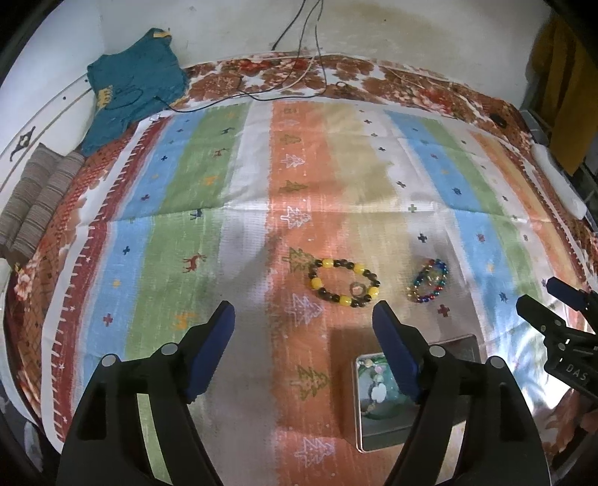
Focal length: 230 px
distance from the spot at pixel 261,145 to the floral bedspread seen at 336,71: 0.53 metres
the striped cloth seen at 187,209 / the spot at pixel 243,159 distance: 0.14 metres
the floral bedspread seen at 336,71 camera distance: 0.65 metres
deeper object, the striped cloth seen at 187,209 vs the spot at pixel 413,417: the striped cloth seen at 187,209
